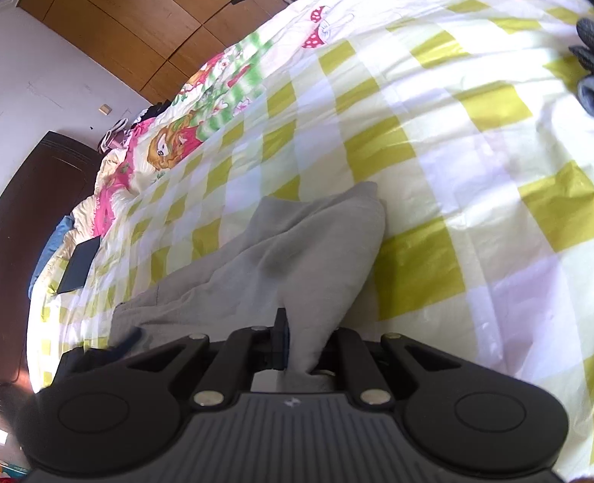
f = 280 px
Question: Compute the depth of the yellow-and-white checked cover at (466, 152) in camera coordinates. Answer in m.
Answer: Roughly 0.166 metres.

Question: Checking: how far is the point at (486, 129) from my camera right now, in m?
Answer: Roughly 0.161 metres.

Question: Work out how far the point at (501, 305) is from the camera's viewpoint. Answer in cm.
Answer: Roughly 11.0 centimetres.

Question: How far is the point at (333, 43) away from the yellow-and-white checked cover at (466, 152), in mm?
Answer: Roughly 316 millimetres.

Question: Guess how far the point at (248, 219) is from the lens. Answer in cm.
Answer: Roughly 29.2 centimetres.

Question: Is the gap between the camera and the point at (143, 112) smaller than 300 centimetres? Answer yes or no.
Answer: Yes.

